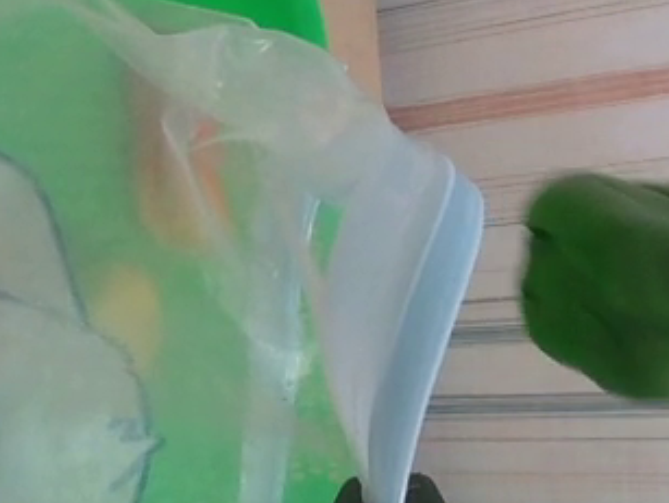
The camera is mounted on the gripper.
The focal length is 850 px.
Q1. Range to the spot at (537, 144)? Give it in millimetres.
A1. 823

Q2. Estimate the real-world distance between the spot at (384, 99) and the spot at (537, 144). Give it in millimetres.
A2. 170

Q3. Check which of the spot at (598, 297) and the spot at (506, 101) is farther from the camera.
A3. spot at (506, 101)

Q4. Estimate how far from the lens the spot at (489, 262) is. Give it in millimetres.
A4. 843

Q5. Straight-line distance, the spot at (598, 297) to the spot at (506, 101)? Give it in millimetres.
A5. 636

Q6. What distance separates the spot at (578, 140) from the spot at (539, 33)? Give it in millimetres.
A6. 114

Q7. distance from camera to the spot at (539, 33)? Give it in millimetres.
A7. 822

